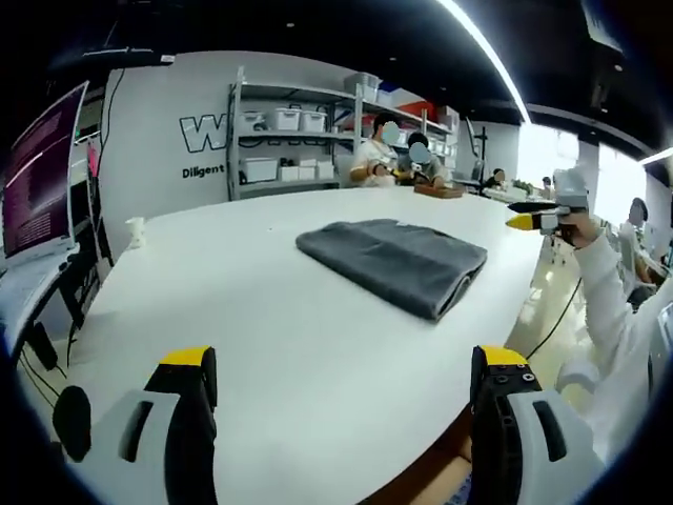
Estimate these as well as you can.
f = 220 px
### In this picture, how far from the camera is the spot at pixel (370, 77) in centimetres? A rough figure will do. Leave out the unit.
239

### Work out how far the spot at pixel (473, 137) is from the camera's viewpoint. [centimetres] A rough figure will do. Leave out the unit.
168

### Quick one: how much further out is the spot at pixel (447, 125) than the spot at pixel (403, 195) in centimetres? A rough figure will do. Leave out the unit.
296

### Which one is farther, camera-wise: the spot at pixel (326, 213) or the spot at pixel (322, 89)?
spot at pixel (322, 89)

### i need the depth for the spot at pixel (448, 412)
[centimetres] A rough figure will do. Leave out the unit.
15

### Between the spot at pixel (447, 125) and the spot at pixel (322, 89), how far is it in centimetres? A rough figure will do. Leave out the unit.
366

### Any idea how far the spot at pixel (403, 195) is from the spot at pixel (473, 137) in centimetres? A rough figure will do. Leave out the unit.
127

